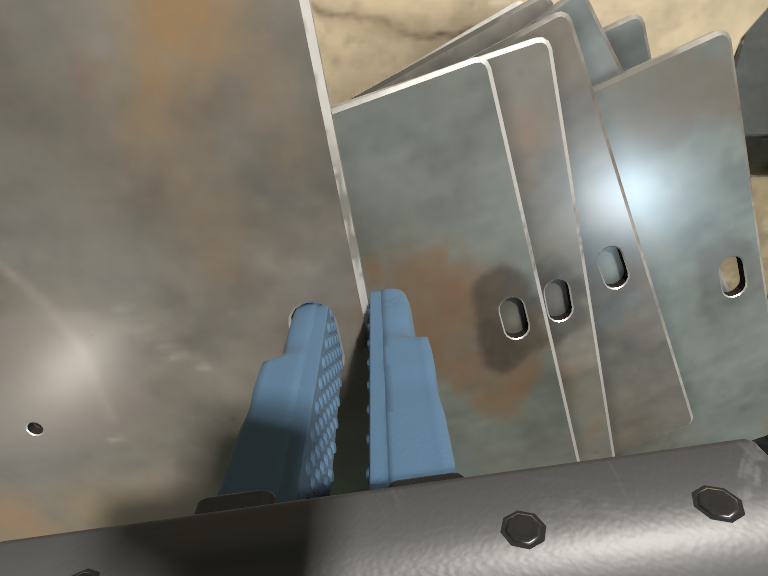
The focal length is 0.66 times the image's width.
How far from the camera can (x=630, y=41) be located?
9.92 inches

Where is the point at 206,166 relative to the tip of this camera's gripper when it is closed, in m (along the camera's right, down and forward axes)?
(-0.035, -0.041, -0.026)

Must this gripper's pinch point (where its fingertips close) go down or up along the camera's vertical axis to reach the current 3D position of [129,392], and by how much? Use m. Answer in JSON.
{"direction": "down", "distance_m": 0.021}

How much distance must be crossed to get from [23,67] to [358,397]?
11.9 cm

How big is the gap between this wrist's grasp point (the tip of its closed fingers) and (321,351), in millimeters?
31

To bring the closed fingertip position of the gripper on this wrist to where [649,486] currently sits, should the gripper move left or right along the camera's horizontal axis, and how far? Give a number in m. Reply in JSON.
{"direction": "right", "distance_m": 0.038}

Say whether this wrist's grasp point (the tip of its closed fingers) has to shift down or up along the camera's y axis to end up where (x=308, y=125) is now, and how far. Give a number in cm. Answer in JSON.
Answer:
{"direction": "up", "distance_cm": 5.0}

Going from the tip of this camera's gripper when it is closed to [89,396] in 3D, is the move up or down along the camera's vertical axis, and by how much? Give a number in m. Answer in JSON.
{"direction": "down", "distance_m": 0.022}

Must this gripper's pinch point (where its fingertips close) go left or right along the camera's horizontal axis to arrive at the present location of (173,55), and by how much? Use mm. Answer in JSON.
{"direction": "left", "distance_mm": 39}

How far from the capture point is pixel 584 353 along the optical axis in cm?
28.0

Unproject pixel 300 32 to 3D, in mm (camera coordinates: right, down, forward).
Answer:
(-19, -57, 114)

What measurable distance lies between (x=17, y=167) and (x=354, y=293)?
89mm

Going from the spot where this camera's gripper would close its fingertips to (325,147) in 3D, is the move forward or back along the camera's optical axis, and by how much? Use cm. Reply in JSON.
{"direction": "back", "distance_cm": 2.7}

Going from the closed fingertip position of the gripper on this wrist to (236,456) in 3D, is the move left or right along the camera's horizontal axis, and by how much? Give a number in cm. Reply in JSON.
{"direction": "left", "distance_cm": 1.8}

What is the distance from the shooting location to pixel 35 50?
0.375ft

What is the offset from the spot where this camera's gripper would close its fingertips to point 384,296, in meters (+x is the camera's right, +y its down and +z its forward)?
(0.008, -0.008, -0.011)

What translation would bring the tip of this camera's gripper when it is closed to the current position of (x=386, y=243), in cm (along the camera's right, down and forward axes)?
(1.0, -3.2, 9.1)

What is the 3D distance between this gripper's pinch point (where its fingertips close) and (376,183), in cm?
9.7

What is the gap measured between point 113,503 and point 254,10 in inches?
6.29

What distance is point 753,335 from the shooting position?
292 millimetres
